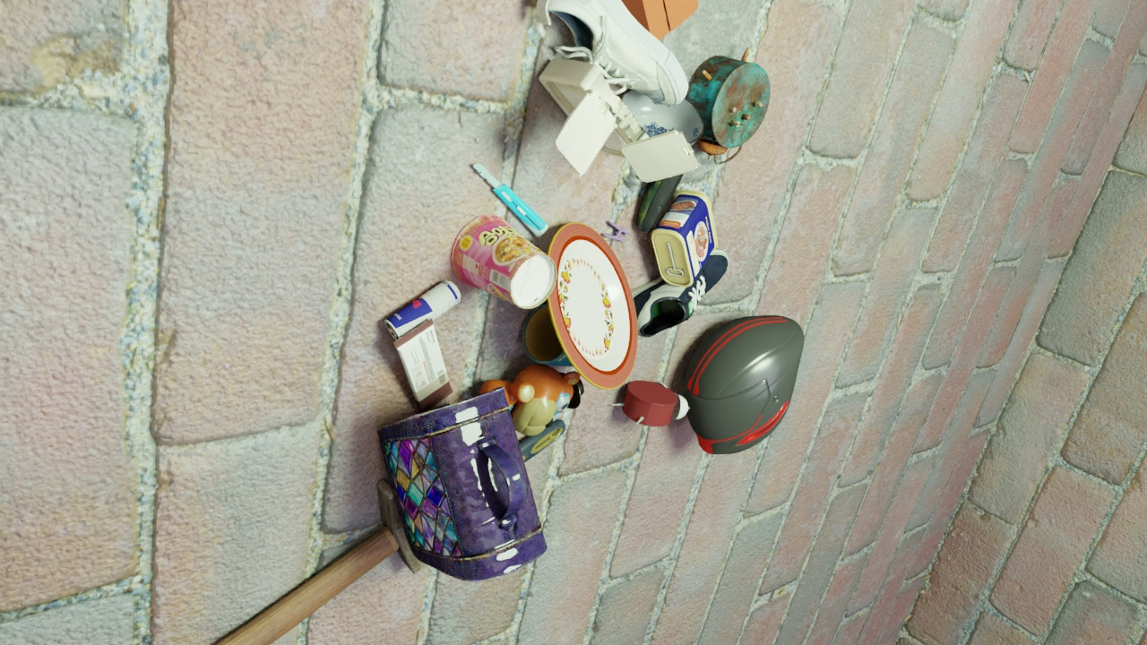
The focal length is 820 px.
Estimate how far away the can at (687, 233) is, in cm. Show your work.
Edge pixels: (708, 199), (660, 276)
Real span across the view ≈ 13.5 cm
Span in the image = √((708 - 660)² + (276 - 199)²) = 91 px
Depth = focal length × real span / span in the image = 820 × 13.5 / 91 = 121.6 cm
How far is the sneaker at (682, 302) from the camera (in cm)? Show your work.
Edge pixels: (636, 310), (728, 265)
Real span across the view ≈ 15.9 cm
Span in the image = √((728 - 636)² + (310 - 265)²) = 102 px
Depth = focal length × real span / span in the image = 820 × 15.9 / 102 = 127.8 cm
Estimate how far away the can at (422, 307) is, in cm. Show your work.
Edge pixels: (388, 332), (457, 287)
Real span across the view ≈ 10.0 cm
Span in the image = √((457 - 388)² + (332 - 287)²) = 82 px
Depth = focal length × real span / span in the image = 820 × 10.0 / 82 = 100.0 cm
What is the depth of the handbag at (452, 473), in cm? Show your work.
Edge pixels: (438, 407), (489, 578)
Real span across the view ≈ 21.7 cm
Span in the image = √((489 - 438)² + (578 - 407)²) = 178 px
Depth = focal length × real span / span in the image = 820 × 21.7 / 178 = 100.0 cm
